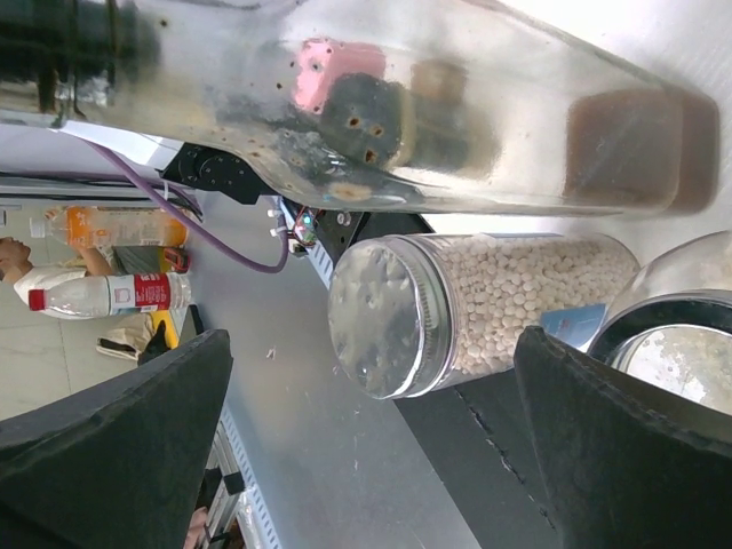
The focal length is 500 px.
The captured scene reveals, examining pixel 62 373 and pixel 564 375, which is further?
pixel 62 373

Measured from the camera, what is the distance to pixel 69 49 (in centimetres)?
8.1

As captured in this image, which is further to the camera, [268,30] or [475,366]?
[475,366]

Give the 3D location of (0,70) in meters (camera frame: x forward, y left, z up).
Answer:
(0.077, 0.056, 0.031)

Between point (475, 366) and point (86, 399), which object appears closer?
point (86, 399)

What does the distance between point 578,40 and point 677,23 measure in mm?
114

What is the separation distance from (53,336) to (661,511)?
10.222 ft

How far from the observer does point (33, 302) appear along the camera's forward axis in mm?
726

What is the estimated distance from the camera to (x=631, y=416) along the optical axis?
0.08 meters

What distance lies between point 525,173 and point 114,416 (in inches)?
4.53

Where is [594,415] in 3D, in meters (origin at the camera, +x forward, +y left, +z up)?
(0.096, -0.045, -0.028)

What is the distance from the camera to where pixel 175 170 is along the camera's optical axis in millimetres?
411

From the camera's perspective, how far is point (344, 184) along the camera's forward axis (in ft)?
0.37

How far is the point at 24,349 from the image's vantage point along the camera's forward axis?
100.19 inches

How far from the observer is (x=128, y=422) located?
3.53 inches

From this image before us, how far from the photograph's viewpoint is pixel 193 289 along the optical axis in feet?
2.71

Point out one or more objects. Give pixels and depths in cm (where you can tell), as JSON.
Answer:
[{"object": "open jar", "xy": [722, 353], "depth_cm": 20.4}, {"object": "tall glass bottle", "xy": [351, 103]}]

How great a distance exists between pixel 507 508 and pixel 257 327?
395 millimetres
